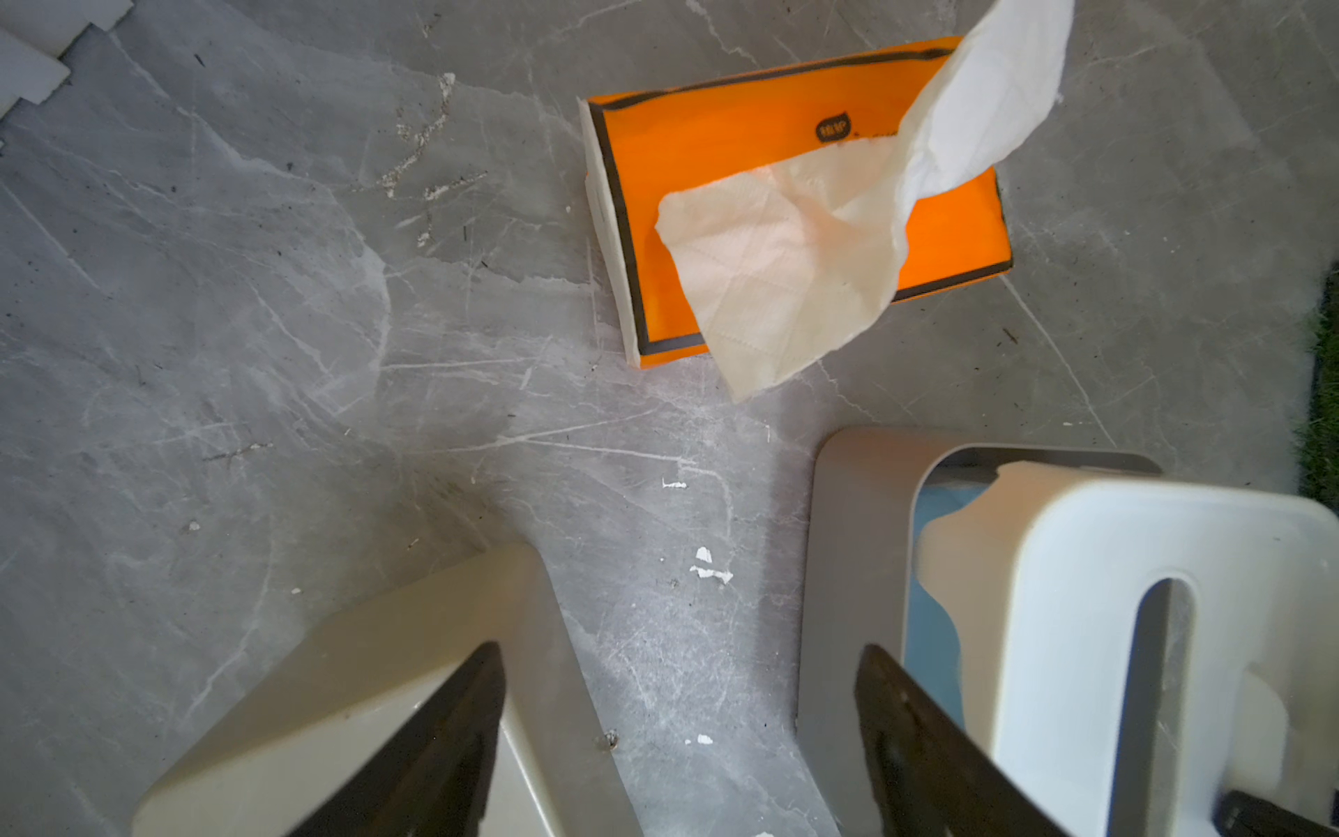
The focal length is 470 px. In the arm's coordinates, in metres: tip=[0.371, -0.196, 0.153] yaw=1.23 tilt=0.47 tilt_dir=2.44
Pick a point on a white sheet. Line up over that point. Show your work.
White sheet: pixel (789, 266)
Spot straight below the gripper: (622, 502)
Offset right in the picture ≈ 0.042 m
Offset up in the picture ≈ 0.087 m
Picture right, in the arm's axes = (cos(yaw), sin(yaw)) = (cos(1.23), sin(1.23)) = (0.334, 0.942)
Picture up, in the arm's axes = (-sin(yaw), cos(yaw)) = (-0.942, 0.334)
Move = offset right × picture right + offset up × picture up = 0.042 × (0.334, 0.942) + 0.087 × (-0.942, 0.334) = (-0.068, 0.069) m
Target = tip + move = (0.371, -0.196) + (-0.068, 0.069) = (0.303, -0.127) m
Length of the move = √((-0.068)² + 0.069²) = 0.097 m
Lined up already (within 0.02 m)? 0.097 ≥ 0.02, so no
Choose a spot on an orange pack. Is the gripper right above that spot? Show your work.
Orange pack: pixel (761, 144)
Spot straight below the gripper: (622, 502)
Offset right in the picture ≈ 0.040 m
Offset up in the picture ≈ 0.129 m
Picture right, in the arm's axes = (cos(yaw), sin(yaw)) = (cos(1.23), sin(1.23)) = (0.334, 0.942)
Picture up, in the arm's axes = (-sin(yaw), cos(yaw)) = (-0.942, 0.334)
Move = offset right × picture right + offset up × picture up = 0.040 × (0.334, 0.942) + 0.129 × (-0.942, 0.334) = (-0.108, 0.081) m
Target = tip + move = (0.371, -0.196) + (-0.108, 0.081) = (0.263, -0.115) m
Length of the move = √((-0.108)² + 0.081²) = 0.135 m
Lined up (within 0.02 m)? 0.135 ≥ 0.02, so no
